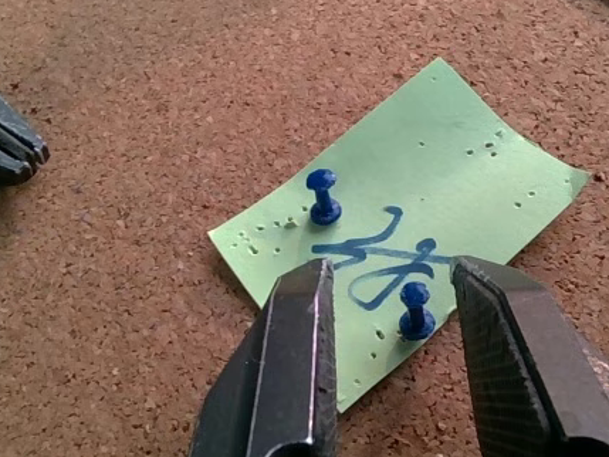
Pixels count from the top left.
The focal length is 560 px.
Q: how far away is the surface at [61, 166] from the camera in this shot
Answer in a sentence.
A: That's 15.6 centimetres.
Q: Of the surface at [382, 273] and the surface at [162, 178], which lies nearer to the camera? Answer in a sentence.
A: Pretty sure it's the surface at [382, 273].
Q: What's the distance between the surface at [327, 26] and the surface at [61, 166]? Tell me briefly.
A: Estimated: 8.5 centimetres.
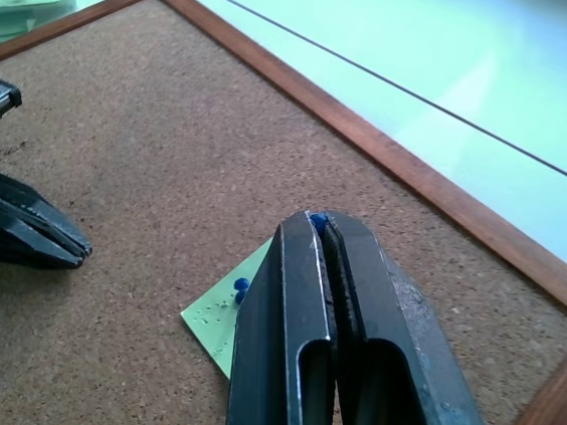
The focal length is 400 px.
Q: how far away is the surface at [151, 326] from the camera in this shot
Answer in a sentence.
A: That's 17.1 centimetres.
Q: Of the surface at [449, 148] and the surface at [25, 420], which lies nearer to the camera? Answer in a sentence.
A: Pretty sure it's the surface at [25, 420].
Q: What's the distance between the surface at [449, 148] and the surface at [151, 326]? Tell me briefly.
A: Estimated: 18.5 centimetres.
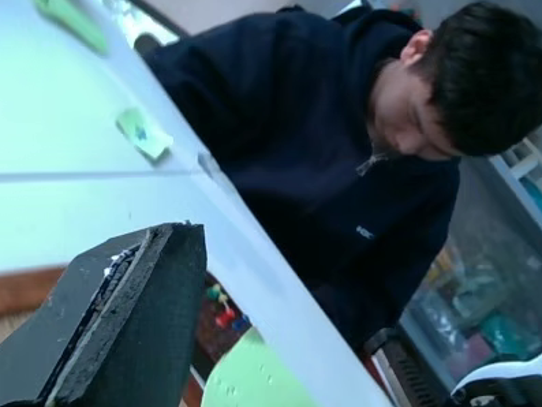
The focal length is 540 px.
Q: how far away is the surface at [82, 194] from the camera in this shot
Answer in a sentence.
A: That's 38.0 centimetres.
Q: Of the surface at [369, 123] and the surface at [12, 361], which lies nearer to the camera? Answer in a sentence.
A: Pretty sure it's the surface at [12, 361].
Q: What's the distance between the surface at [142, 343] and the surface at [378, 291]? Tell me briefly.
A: Estimated: 88.7 centimetres.
